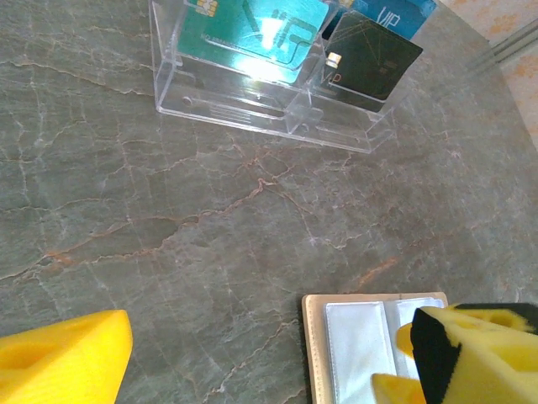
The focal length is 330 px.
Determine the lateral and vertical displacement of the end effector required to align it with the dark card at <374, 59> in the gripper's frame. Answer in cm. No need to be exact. Right 8 centimeters / up 6 centimeters
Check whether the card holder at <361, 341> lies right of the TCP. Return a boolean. True
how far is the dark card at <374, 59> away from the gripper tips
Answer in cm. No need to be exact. 22 centimeters
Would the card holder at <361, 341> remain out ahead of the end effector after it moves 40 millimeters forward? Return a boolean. True
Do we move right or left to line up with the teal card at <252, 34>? Left
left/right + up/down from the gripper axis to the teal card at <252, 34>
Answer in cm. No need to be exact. Left 1 centimeter / up 8 centimeters
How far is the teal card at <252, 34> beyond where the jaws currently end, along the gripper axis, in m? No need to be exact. 0.15 meters
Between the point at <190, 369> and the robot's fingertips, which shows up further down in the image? The point at <190, 369>
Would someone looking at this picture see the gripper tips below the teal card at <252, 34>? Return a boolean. True
